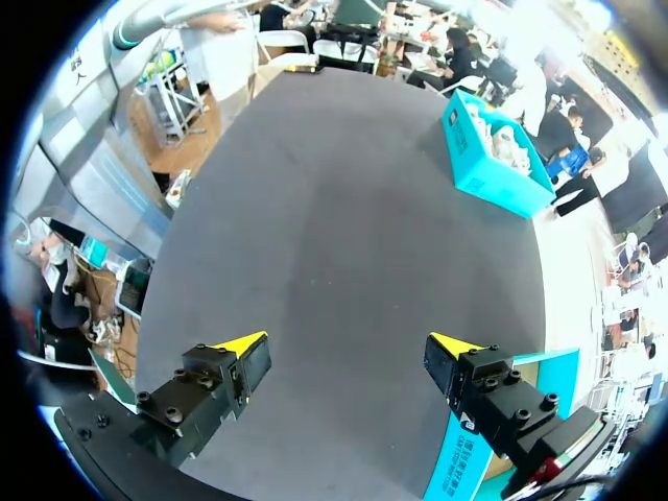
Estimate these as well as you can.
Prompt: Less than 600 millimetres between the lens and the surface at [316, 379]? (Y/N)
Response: Y

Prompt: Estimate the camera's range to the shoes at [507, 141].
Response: 492 millimetres

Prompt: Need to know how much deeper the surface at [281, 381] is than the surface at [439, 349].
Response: 214 millimetres

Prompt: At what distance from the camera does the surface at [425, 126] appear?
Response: 587 millimetres

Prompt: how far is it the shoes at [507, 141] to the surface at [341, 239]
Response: 625 millimetres

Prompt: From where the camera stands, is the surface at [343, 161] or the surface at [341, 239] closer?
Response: The surface at [341, 239]

